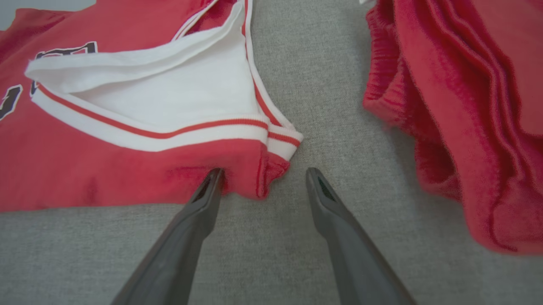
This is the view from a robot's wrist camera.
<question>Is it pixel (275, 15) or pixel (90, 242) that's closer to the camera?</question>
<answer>Pixel (90, 242).</answer>
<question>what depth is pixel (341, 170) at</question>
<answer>10.3 cm.</answer>
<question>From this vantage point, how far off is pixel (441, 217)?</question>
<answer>9.1 cm.</answer>
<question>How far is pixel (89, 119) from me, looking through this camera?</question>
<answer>11.9 cm.</answer>
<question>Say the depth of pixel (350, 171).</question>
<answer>10.2 cm.</answer>
